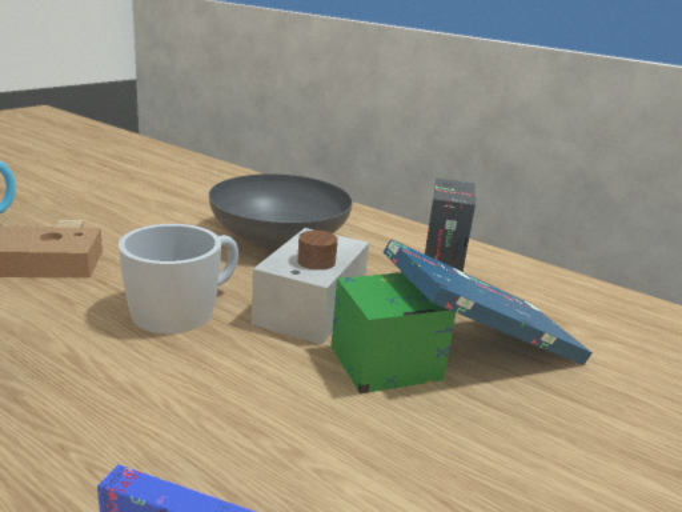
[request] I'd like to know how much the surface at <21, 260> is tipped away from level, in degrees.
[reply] 90
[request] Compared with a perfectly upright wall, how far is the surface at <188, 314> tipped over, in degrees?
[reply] 8
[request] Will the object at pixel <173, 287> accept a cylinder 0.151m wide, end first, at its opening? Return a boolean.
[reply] false
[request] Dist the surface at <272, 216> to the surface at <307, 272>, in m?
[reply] 0.254
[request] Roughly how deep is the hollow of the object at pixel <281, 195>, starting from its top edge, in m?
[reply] 0.050
